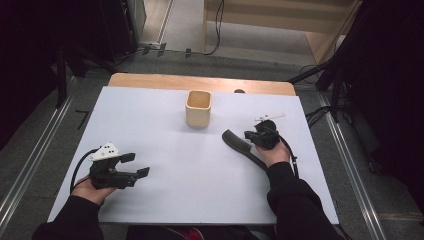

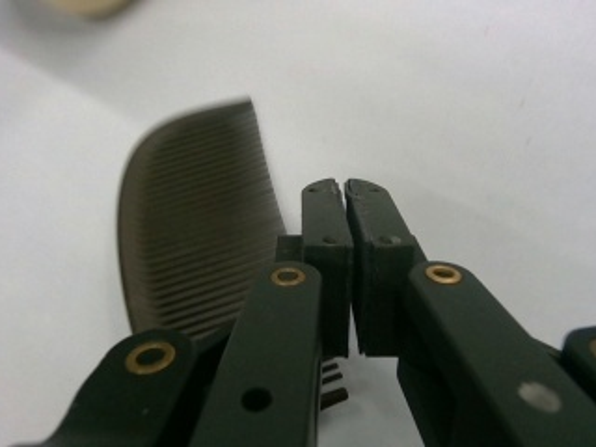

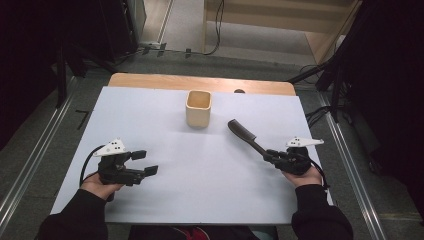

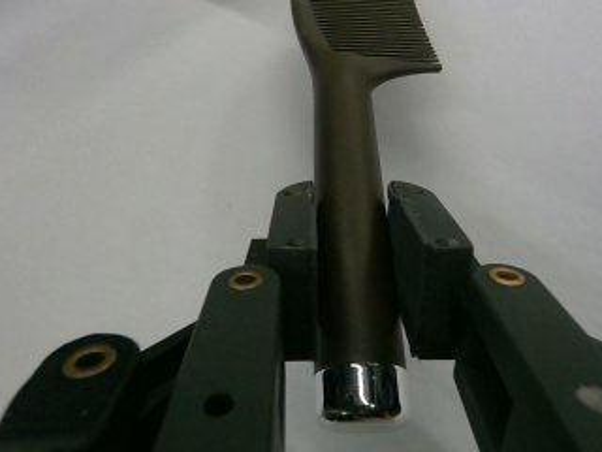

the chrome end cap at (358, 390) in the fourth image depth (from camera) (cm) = 7.0
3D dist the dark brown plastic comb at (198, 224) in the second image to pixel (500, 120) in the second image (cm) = 10.5
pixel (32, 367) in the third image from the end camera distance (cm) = 12.3
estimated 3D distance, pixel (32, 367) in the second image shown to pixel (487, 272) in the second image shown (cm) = 13.7
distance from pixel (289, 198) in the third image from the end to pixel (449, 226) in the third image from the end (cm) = 5.1
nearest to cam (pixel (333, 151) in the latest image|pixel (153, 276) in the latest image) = pixel (333, 151) in the latest image
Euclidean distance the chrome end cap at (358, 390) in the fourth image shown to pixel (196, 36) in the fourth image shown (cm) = 23.6
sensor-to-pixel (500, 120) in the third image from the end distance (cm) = 13.2
